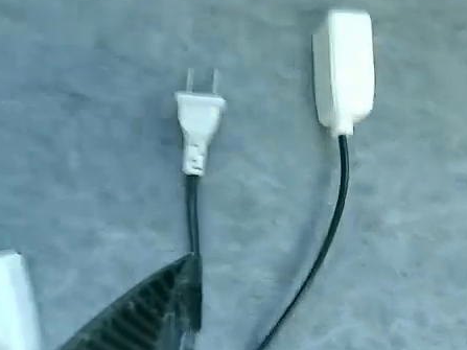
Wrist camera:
### Facing the lens head-on, would the white plug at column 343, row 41 be off to your right or left?
[A] right [B] left
B

### Suppose a robot drags the white plug a little to the left. Relative to the image, is that toward the centre or away from the centre?
[A] away from the centre [B] toward the centre
B

